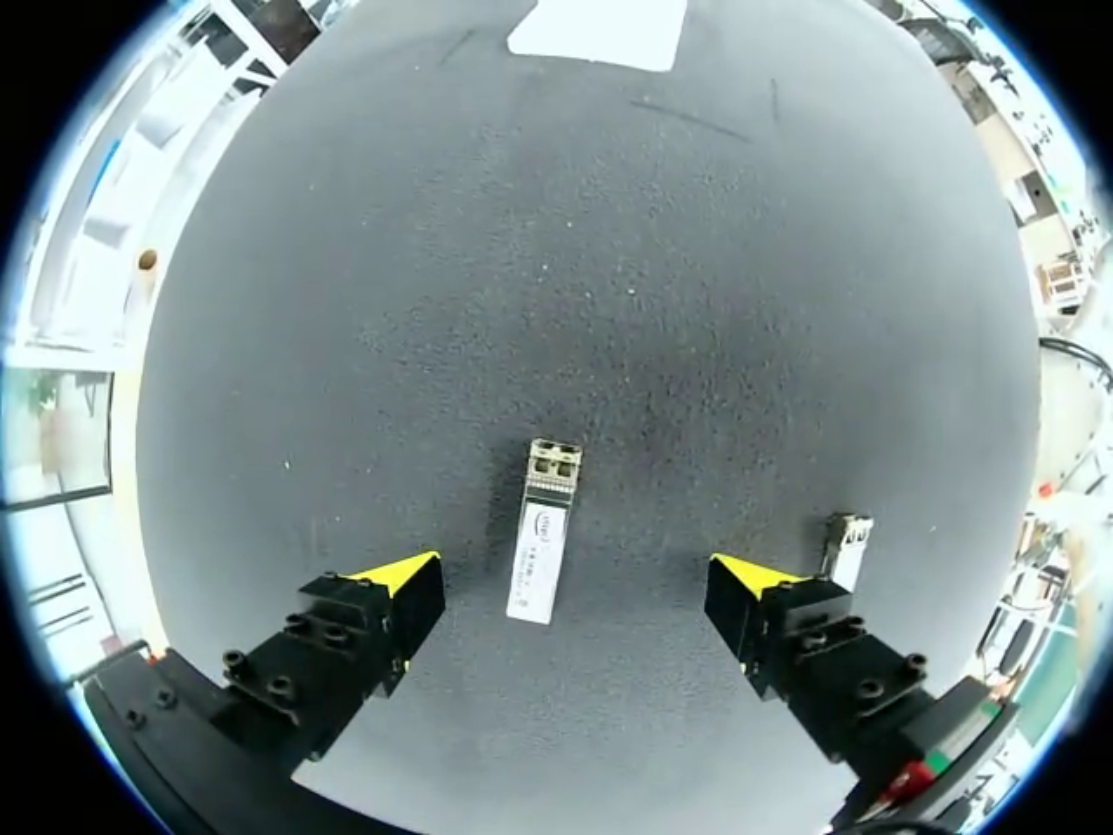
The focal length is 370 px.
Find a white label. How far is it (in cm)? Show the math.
Location: (539, 552)
Edge pixels: (515, 559), (558, 566)
Size in pixels = sqrt((558 - 515)**2 + (566 - 559)**2) = 44 px
True size ~ 1.3 cm
Depth = focal length * true size / size in pixels = 370 * 1.3 / 44 = 10.9 cm
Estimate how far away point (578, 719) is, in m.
0.11
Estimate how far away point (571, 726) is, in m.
0.11
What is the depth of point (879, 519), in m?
0.11
